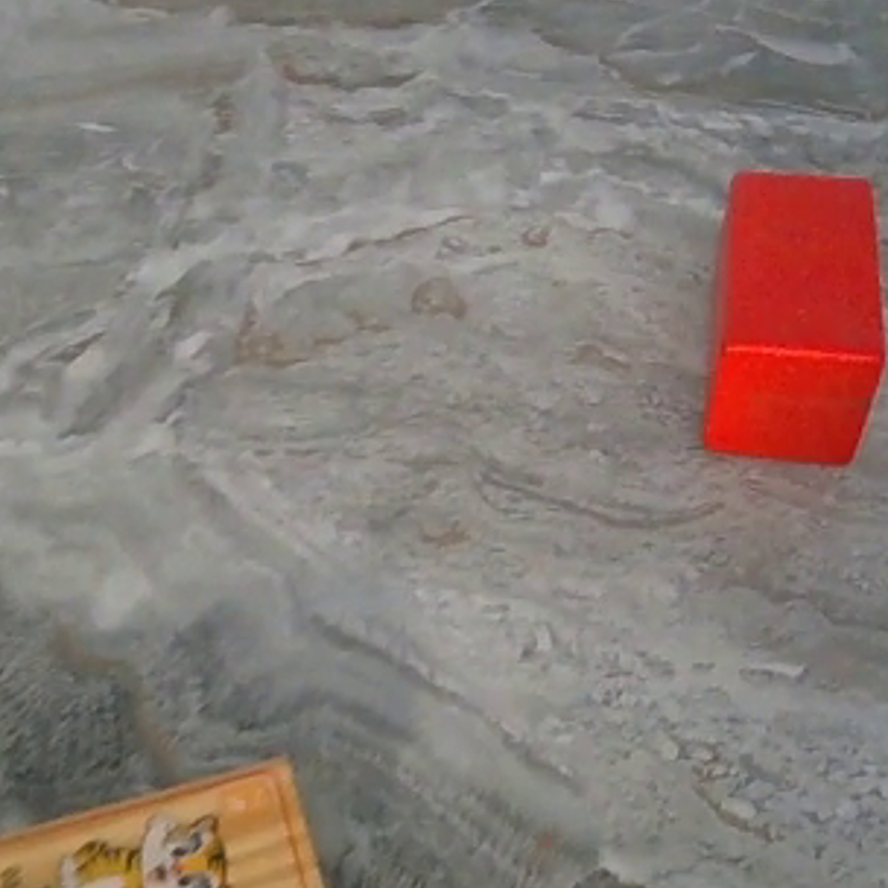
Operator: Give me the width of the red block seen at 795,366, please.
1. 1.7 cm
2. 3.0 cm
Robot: 2.
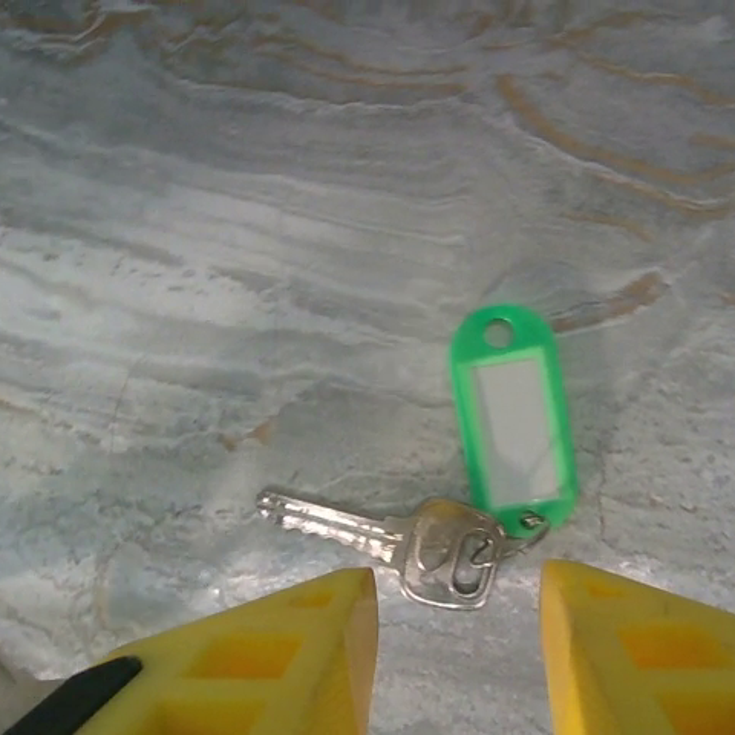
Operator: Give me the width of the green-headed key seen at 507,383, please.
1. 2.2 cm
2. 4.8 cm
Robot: 1.
